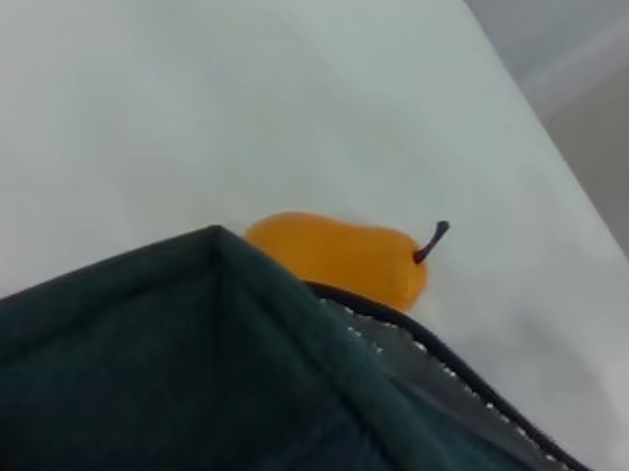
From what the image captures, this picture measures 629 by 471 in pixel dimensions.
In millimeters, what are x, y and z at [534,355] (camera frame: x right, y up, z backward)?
(126, -69, -694)

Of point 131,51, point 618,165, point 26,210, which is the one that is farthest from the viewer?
point 618,165

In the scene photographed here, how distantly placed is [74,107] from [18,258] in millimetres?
90

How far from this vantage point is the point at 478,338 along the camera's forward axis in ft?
2.14

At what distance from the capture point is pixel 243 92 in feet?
1.95

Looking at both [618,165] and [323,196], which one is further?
[618,165]

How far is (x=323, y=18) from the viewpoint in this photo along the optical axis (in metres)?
0.70

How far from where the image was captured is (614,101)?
154.3 cm

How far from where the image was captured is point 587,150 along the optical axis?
157.1cm

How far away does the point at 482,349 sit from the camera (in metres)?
0.65

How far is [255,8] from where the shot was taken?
2.114 feet

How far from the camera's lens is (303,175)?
23.60 inches

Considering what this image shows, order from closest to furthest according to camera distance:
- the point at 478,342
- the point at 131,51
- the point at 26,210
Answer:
the point at 26,210, the point at 131,51, the point at 478,342

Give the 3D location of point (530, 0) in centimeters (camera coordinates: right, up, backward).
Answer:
(19.0, 20.7, -104.5)

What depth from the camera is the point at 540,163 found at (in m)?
0.83

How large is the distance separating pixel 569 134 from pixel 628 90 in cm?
9.4

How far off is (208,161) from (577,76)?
1010 millimetres

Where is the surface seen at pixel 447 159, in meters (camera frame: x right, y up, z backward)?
(0.082, 0.047, -0.732)

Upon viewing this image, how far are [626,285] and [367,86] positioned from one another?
26.4 cm

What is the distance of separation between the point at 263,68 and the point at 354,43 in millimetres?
109

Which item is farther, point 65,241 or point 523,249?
point 523,249

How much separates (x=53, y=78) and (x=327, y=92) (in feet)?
0.68

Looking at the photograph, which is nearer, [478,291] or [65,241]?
[65,241]
